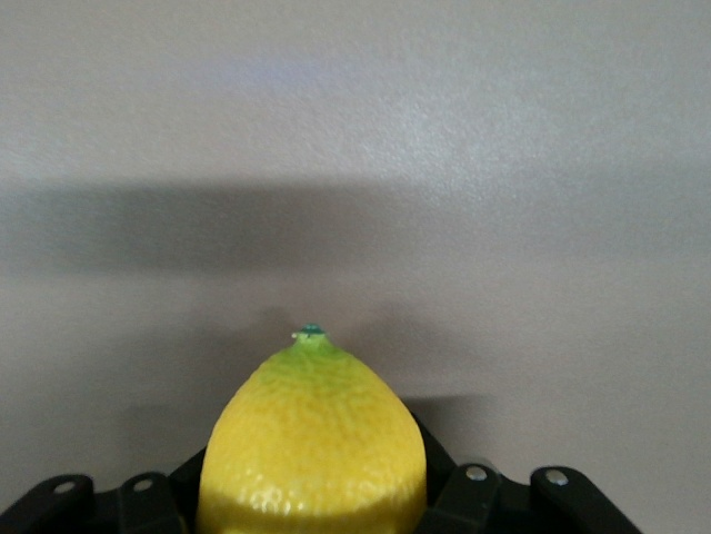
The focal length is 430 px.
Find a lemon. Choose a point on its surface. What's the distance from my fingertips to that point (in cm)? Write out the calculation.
Where the fingertips would meet: pixel (329, 425), depth ≈ 16.4 cm
Lemon: pixel (314, 451), depth ≈ 9.2 cm
Ahead = object depth - fingertip depth = 9.2 - 16.4 = -7.2 cm
Right of the fingertips ≈ 0.2 cm
Down from the fingertips ≈ -2.1 cm
Distance = sqrt(ahead^2 + right^2 + down^2) = sqrt((-7.2)^2 + 0.2^2 + (-2.1)^2) = 7.5 cm
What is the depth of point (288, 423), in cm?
9.6
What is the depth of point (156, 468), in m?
0.163
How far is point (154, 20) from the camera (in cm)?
13.3
